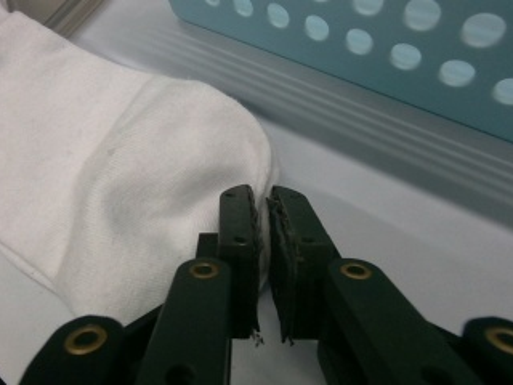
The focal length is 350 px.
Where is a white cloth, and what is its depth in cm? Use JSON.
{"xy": [79, 154], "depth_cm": 12.3}
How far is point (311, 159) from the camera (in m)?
0.121
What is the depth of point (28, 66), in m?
0.158
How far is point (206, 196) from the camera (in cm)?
9.8
